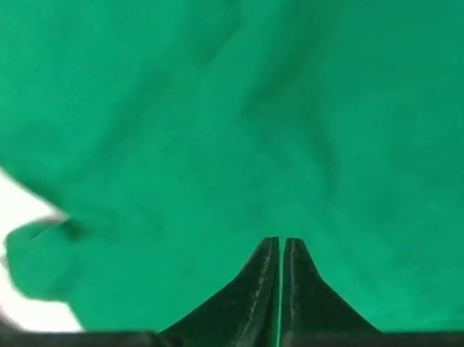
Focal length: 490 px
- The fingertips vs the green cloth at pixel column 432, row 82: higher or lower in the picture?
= lower
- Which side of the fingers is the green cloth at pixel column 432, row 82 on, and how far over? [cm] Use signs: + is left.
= -5.3
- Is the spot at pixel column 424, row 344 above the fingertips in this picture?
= no
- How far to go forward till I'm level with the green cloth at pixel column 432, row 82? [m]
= 0.058
